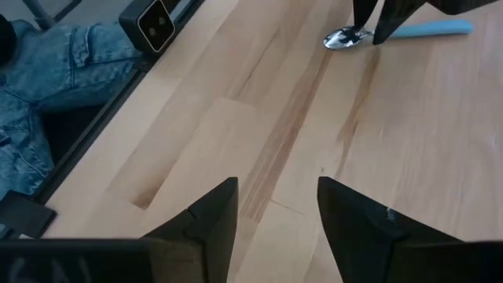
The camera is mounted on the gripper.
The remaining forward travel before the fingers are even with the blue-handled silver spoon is 21.1cm.
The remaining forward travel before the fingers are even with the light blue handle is 20.0cm.
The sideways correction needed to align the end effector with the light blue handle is 20.1cm right.
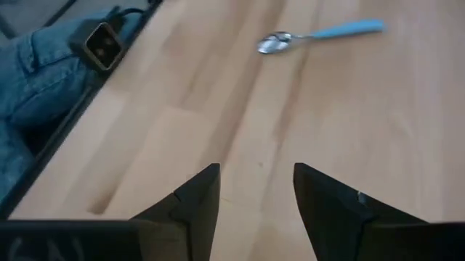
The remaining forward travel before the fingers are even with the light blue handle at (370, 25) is 21.6cm.
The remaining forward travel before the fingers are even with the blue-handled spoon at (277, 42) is 21.7cm.
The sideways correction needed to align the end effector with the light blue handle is 15.5cm right.
